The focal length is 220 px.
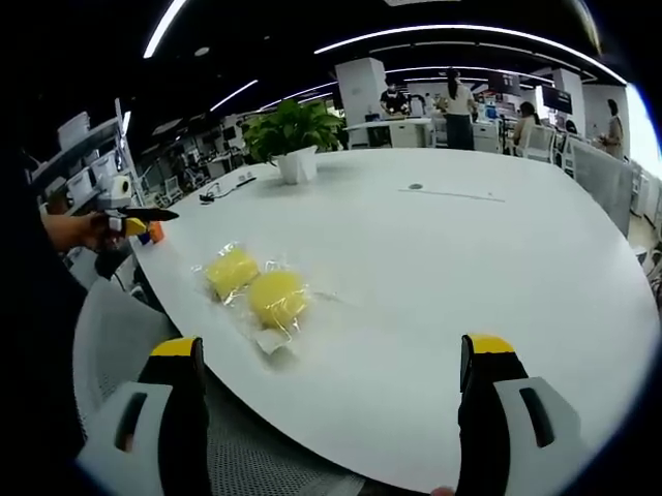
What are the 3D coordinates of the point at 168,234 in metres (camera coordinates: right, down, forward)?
(-0.709, -0.043, 0.746)

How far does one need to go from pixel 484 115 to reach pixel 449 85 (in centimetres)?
270.2

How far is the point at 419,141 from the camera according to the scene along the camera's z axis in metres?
2.711

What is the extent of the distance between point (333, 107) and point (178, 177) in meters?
4.547

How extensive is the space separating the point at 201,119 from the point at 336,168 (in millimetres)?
6196

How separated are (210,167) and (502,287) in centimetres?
615.3

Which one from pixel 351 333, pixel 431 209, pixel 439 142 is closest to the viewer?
pixel 351 333

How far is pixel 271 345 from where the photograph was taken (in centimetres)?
23.2

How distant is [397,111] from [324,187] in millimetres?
3739

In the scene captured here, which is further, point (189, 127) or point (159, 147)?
point (189, 127)

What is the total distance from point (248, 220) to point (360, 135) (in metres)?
4.450

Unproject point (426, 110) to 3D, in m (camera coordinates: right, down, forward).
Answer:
(2.297, -3.270, 4.223)

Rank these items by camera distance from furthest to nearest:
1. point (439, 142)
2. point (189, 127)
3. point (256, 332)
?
point (189, 127) > point (439, 142) > point (256, 332)

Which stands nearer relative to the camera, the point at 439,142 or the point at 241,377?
the point at 241,377

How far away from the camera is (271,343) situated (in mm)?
236

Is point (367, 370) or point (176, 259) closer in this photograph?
point (367, 370)

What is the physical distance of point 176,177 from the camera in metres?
4.357

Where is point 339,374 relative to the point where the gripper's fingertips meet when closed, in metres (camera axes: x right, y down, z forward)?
(-0.004, 0.081, 0.070)

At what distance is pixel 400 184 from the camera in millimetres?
591

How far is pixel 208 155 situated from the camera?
5068 millimetres

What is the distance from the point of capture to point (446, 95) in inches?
74.95

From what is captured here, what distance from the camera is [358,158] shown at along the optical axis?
0.961 metres

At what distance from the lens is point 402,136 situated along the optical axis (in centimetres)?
273.0

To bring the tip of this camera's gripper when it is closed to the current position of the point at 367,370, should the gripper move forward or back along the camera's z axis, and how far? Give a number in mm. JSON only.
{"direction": "forward", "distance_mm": 68}

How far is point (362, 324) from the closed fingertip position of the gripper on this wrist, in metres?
0.127

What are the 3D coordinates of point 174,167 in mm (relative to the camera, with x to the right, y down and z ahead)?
(-4231, -2039, 4447)

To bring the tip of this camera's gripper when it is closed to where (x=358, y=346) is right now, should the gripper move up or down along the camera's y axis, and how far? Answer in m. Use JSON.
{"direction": "down", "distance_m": 0.059}
